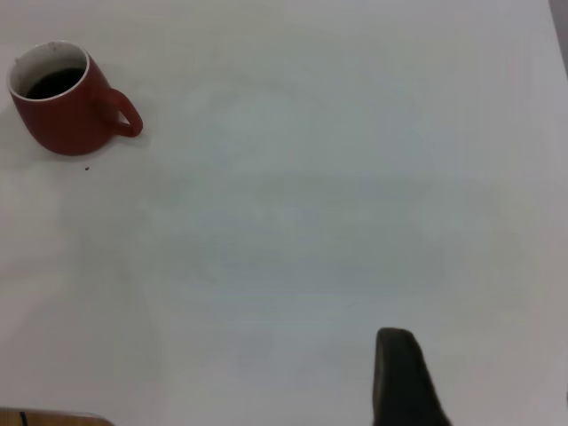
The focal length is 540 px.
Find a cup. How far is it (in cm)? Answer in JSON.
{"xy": [67, 103], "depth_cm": 51.5}
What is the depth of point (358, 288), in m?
0.502
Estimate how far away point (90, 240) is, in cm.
53.0
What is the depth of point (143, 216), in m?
0.543
